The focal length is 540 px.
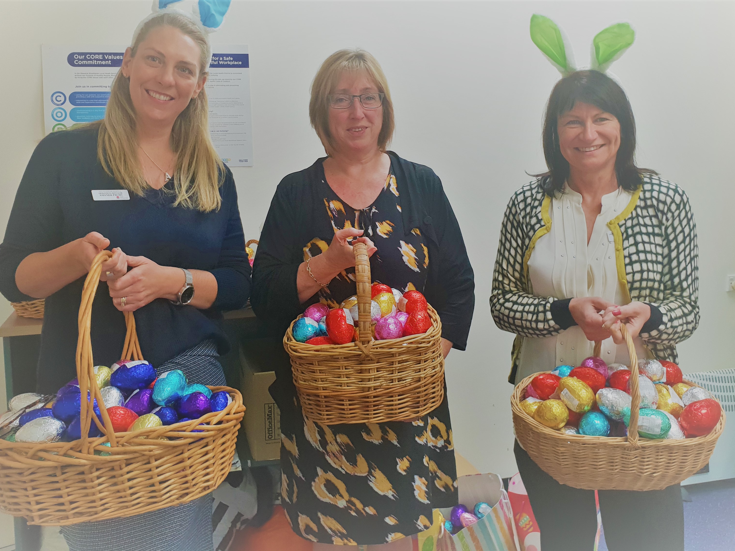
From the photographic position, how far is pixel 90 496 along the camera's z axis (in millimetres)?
1000

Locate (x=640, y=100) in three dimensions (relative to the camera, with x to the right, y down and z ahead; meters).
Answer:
(0.87, -0.56, 1.75)

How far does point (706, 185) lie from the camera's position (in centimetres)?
181

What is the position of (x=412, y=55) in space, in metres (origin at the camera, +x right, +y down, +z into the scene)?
(0.13, -0.66, 1.61)

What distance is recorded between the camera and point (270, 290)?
1.46m

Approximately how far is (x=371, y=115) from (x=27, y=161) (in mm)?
900

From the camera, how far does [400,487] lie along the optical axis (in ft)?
4.80

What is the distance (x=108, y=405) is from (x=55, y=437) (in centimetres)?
11

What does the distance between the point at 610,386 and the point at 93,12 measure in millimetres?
1699

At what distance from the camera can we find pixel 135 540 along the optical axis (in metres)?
1.21

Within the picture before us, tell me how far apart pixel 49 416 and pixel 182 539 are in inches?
18.1

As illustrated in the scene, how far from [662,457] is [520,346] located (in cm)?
52

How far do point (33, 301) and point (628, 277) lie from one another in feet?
5.29

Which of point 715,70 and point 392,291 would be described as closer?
point 392,291

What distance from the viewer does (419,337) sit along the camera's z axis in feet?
4.09

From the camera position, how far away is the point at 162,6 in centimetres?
135

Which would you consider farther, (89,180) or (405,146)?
(405,146)

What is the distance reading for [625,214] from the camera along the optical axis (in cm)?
158

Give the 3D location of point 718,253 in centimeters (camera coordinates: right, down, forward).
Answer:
(118, -7, 184)

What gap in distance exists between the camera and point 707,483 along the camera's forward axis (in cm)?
195

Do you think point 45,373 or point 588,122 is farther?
point 588,122
